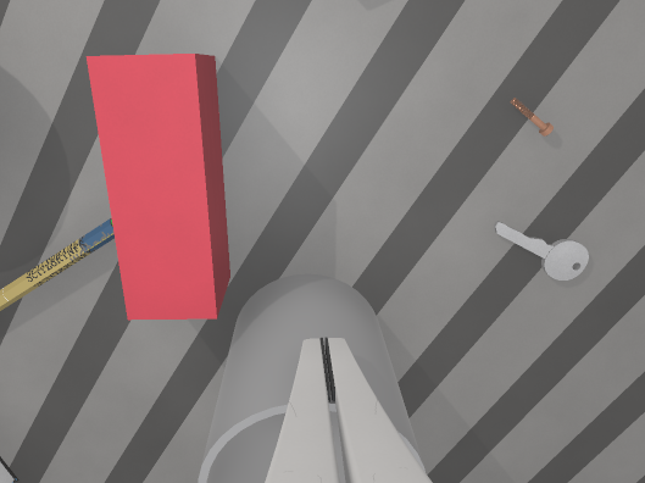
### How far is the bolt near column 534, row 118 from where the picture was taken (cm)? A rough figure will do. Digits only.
23

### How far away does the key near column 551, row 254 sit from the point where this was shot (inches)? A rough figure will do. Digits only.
10

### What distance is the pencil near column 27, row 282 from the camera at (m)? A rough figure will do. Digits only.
0.24

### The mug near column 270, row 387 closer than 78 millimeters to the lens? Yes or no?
no

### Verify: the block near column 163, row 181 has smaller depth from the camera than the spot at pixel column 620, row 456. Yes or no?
yes

